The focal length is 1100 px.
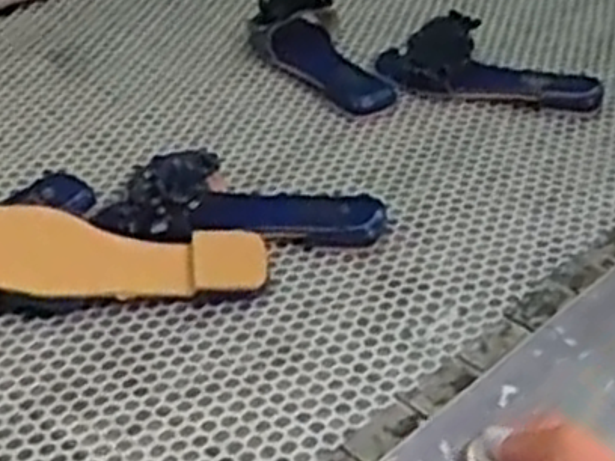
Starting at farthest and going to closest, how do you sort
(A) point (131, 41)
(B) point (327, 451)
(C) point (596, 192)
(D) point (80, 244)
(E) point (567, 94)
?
1. (A) point (131, 41)
2. (E) point (567, 94)
3. (C) point (596, 192)
4. (D) point (80, 244)
5. (B) point (327, 451)

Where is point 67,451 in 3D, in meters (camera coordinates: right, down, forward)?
(-0.168, 0.155, 0.792)

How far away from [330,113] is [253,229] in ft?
0.812

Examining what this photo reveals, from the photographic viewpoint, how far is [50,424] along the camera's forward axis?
2.679 feet

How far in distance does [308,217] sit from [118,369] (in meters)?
0.220

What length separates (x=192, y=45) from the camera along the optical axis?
4.345ft

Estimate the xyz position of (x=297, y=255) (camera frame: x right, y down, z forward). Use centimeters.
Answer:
(-0.8, 2.2, 97.5)

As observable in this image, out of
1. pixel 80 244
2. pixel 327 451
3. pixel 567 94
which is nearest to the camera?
pixel 327 451

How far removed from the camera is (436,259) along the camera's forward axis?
3.172 feet

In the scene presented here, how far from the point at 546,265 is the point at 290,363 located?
9.87 inches

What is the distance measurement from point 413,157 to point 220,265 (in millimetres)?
282

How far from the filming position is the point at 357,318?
2.963 feet

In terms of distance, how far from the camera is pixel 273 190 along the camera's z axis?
3.569ft

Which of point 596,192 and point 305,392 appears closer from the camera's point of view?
point 305,392

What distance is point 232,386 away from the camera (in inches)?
33.04

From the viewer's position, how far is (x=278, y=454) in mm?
787

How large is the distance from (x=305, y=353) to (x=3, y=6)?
0.748 m

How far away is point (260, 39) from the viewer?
1298 mm

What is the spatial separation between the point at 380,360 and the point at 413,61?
46.2 cm

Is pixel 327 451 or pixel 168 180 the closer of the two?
pixel 327 451

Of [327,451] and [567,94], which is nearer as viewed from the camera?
[327,451]

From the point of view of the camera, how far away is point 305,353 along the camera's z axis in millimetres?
869

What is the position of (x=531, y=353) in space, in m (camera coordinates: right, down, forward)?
(0.166, 0.091, 0.809)
